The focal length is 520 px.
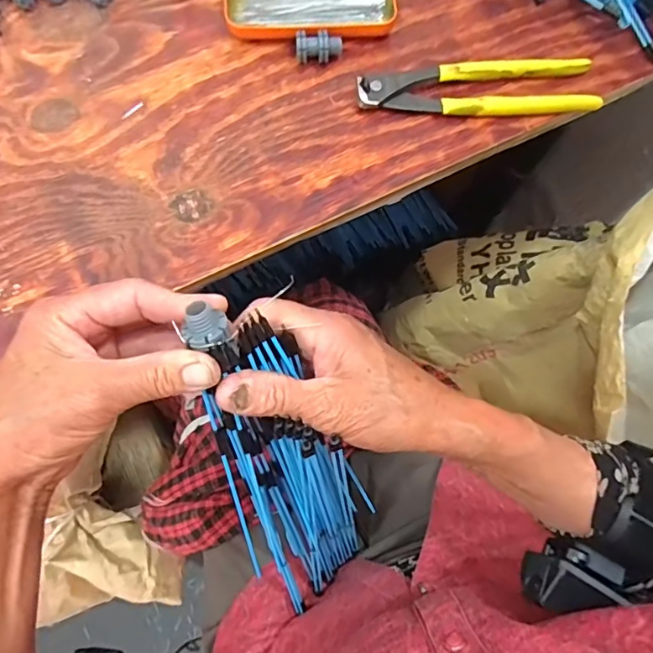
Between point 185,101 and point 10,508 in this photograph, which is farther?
point 185,101

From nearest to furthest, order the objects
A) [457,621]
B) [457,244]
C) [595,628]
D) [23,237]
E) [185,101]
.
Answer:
[595,628] → [457,621] → [23,237] → [185,101] → [457,244]

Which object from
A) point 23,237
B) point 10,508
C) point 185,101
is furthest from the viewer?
point 185,101

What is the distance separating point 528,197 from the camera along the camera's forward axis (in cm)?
114.1

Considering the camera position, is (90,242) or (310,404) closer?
(310,404)

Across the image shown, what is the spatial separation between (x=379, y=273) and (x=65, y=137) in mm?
745

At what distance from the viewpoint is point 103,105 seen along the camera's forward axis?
42.7 centimetres

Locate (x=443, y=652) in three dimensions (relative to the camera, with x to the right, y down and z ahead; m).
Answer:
(0.064, 0.178, 0.286)

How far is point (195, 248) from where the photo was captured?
0.39 meters

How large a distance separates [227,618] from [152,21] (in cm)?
53.8

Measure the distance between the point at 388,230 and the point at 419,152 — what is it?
0.59 metres

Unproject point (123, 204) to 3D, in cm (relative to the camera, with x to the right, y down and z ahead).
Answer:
(-15.6, -9.4, 40.0)

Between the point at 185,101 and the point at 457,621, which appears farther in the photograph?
the point at 185,101

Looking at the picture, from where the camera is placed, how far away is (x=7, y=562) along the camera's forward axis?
0.26 metres

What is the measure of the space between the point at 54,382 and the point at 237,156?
24.8cm

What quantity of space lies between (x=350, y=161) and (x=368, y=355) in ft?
0.69

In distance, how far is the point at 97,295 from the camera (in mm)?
259

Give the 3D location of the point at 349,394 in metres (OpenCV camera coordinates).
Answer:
(0.012, 0.035, 0.267)

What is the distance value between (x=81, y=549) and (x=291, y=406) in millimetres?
617

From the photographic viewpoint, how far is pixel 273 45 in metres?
0.45

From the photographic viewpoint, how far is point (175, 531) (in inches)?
20.65

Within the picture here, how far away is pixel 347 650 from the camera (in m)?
0.32

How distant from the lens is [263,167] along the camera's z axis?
16.34 inches
